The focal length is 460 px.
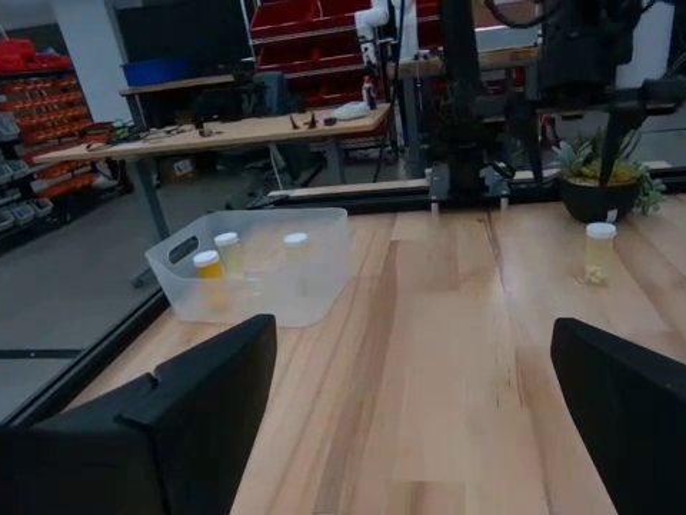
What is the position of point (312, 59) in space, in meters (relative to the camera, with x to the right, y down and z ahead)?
(-0.244, -1.607, 3.797)

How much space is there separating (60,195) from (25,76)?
982 millimetres

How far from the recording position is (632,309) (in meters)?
0.409

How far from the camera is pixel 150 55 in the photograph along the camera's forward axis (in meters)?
4.454

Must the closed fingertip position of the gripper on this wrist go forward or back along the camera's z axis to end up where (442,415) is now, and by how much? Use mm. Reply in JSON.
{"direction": "forward", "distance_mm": 224}

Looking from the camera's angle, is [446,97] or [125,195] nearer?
[446,97]

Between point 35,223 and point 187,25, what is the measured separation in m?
2.158

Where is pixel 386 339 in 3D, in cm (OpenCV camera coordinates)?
(4.1, 7.7, 43.2)

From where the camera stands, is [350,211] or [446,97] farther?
[350,211]

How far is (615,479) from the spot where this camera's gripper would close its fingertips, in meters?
0.046

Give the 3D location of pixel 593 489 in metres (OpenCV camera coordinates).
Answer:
(0.147, 0.137, 0.257)

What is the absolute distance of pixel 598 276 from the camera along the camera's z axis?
455 millimetres

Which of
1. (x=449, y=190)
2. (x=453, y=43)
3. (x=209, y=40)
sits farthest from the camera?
(x=209, y=40)

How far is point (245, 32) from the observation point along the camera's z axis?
420.2 cm

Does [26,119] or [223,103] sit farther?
[26,119]

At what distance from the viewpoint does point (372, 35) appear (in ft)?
7.783

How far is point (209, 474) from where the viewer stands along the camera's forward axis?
0.075 meters

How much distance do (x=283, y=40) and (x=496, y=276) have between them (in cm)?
382.1

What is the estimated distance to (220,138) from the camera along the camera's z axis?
2.324 m

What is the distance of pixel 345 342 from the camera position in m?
0.438

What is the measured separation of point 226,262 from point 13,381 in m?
2.089

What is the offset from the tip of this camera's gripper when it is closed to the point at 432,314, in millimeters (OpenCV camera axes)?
(70, 36, 350)

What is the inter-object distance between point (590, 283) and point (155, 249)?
472 millimetres

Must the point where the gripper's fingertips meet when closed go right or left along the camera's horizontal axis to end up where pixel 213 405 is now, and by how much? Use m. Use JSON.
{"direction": "left", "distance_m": 0.040}

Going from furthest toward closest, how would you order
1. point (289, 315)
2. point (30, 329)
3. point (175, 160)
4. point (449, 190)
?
point (175, 160), point (30, 329), point (449, 190), point (289, 315)

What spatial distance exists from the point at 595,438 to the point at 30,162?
472.1 centimetres

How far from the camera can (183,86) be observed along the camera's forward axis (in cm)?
415.5
